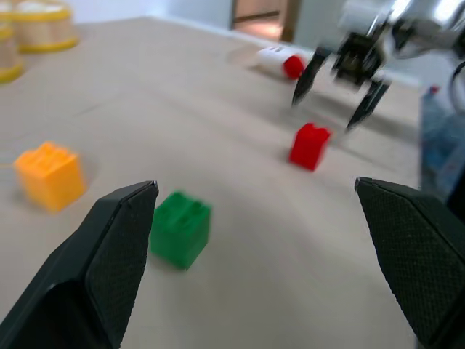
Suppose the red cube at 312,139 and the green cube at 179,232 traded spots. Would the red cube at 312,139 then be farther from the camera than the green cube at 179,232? no
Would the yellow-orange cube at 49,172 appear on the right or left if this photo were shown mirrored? right
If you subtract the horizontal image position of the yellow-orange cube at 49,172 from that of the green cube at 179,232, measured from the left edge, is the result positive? yes
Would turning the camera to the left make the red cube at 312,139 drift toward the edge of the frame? yes
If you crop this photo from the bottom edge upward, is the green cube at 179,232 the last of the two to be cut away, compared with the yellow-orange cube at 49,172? no
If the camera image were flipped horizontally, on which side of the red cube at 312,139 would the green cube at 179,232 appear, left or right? right
